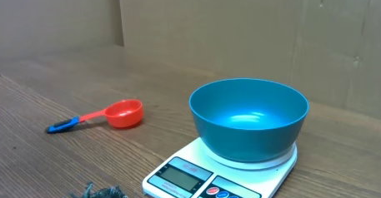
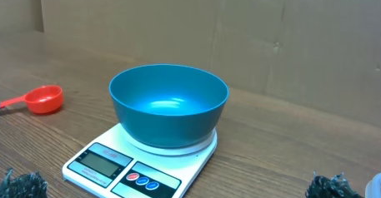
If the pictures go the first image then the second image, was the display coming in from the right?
yes
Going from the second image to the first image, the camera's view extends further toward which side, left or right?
left
